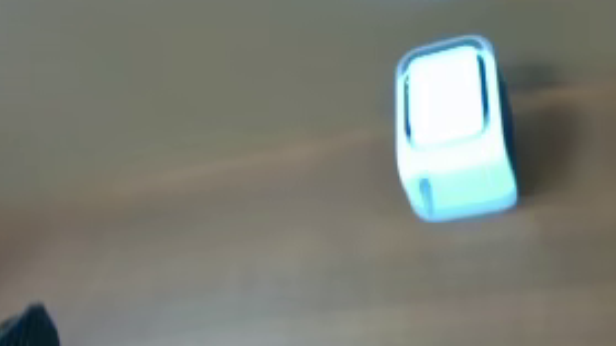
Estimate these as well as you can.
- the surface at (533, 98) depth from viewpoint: 0.651 m
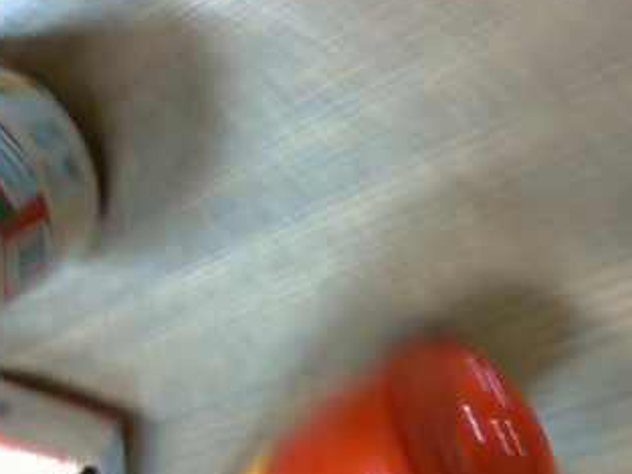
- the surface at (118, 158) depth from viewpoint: 0.187 m
